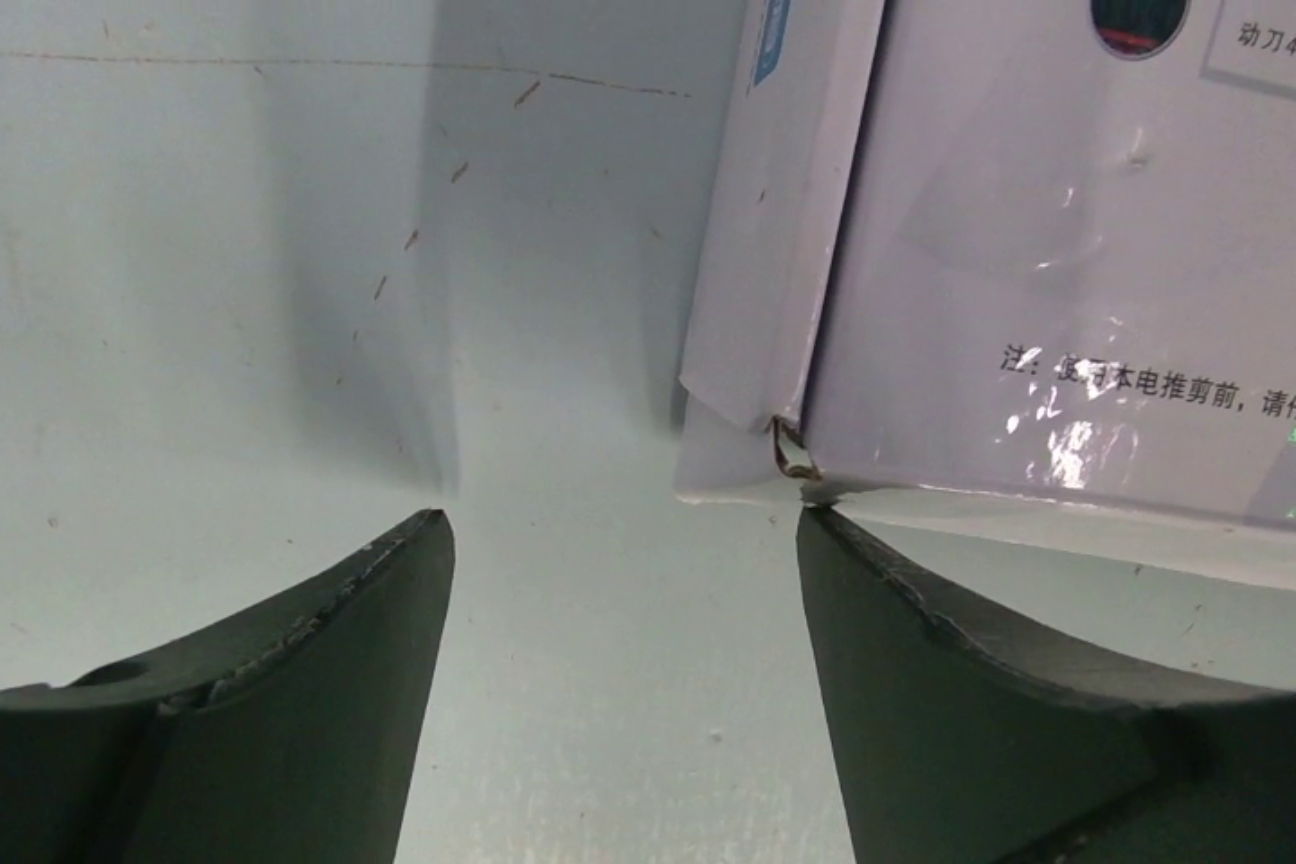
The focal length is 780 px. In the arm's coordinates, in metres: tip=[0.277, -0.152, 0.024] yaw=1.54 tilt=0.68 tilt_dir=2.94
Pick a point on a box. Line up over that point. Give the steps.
Box: pixel (1041, 301)
Where the gripper would land: (612, 506)
Offset right in the picture ≈ 0.051 m
Offset up in the picture ≈ 0.045 m
Picture right, in the arm's axes = (cos(yaw), sin(yaw)) = (cos(1.54), sin(1.54)) = (0.031, 1.000)
Picture up, in the arm's axes = (-sin(yaw), cos(yaw)) = (-1.000, 0.031)
Move = offset right × picture right + offset up × picture up = 0.051 × (0.031, 1.000) + 0.045 × (-1.000, 0.031) = (-0.043, 0.052) m
Target = tip + move = (0.277, -0.152) + (-0.043, 0.052) = (0.234, -0.100) m
Distance to move = √((-0.043)² + 0.052²) = 0.067 m
Lined up to begin with (within 0.02 m)? 0.067 ≥ 0.02, so no
